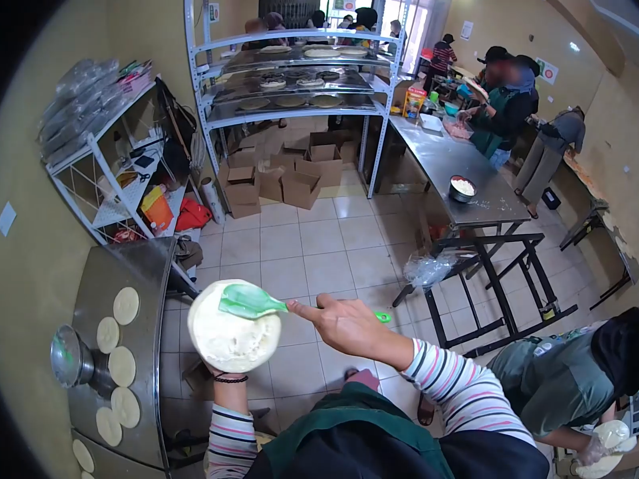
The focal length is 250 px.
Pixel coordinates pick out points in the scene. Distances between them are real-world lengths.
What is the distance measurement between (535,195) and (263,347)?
2844 mm

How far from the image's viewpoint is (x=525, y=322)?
4.141 ft

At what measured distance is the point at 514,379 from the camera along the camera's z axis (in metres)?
0.447

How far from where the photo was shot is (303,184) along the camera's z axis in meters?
1.799

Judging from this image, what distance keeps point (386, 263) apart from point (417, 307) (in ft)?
1.184

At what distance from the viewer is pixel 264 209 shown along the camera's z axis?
185.3 centimetres

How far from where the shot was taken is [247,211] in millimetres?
1799

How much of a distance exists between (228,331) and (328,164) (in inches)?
66.70

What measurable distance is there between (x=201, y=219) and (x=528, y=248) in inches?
79.51

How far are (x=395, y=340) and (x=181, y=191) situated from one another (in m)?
1.507

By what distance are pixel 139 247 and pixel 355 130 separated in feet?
7.558

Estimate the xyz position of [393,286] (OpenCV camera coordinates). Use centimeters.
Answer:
(47.6, 30.6, 151.9)

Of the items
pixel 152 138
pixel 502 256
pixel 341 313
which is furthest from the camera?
pixel 502 256

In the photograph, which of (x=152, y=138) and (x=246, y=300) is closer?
(x=246, y=300)

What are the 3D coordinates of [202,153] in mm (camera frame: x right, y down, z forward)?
(-679, -488, 1230)

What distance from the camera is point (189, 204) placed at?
152.2 cm

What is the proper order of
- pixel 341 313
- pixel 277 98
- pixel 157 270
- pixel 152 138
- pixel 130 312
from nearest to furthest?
pixel 341 313 → pixel 130 312 → pixel 157 270 → pixel 152 138 → pixel 277 98

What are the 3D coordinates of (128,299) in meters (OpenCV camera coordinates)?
(-0.740, 0.215, 0.705)

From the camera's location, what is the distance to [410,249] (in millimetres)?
1698

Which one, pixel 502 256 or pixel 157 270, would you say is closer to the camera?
pixel 157 270

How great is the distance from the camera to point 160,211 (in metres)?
1.142

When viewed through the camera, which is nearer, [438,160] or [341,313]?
[341,313]

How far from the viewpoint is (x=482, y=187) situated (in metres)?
1.062
